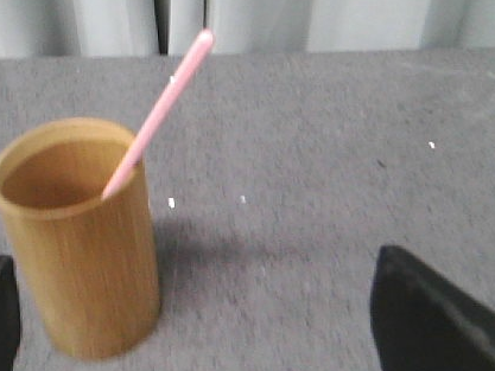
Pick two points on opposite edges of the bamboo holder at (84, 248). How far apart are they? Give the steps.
Real span ~ 14.6 cm
Opposite edges: (48, 124), (124, 351)
Span in the image = sqrt((124 - 48)**2 + (351 - 124)**2) = 239 px
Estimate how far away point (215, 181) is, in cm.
48.8
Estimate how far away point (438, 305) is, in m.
0.09
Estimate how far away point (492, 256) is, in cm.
41.1
